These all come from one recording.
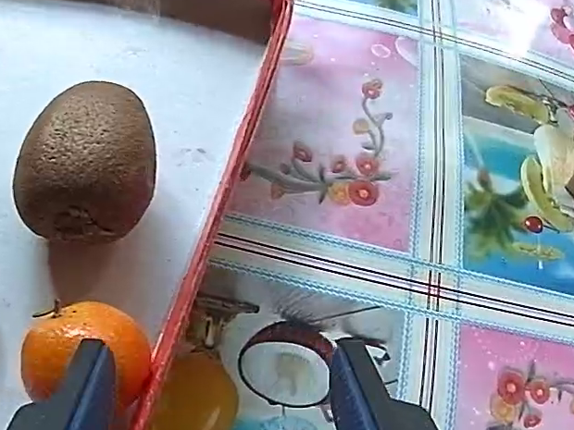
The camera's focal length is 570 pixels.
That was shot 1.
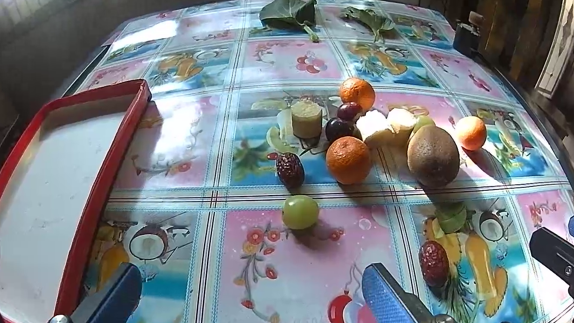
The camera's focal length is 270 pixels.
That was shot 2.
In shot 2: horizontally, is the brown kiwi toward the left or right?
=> right
